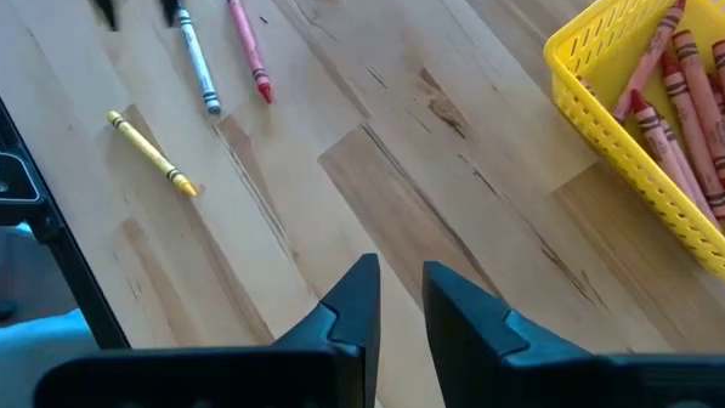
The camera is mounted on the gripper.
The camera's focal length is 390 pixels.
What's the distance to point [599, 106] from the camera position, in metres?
0.165 metres
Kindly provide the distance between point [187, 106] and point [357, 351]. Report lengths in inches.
10.5 inches
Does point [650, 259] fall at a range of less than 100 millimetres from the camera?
no
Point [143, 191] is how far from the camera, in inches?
11.1 inches
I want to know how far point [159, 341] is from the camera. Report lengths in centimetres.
27.0 centimetres
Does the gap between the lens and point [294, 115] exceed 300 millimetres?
no
